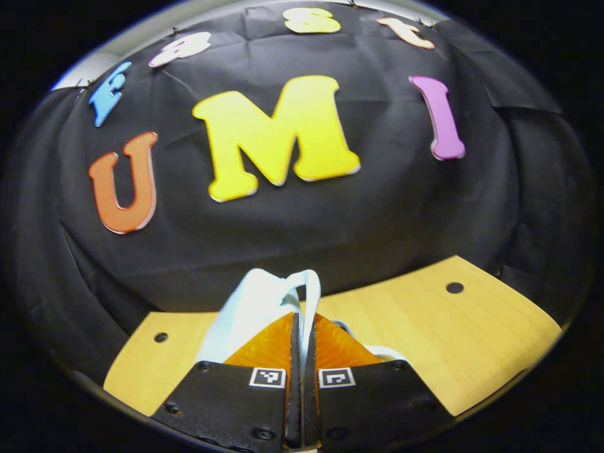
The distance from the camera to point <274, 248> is 0.465 meters.
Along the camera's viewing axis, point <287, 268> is 0.485 meters out.
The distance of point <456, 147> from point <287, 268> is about 0.630 meters.
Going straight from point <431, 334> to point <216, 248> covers 0.536 meters.
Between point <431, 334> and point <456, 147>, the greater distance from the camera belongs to point <456, 147>.
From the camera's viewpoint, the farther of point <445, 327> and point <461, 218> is point <461, 218>.
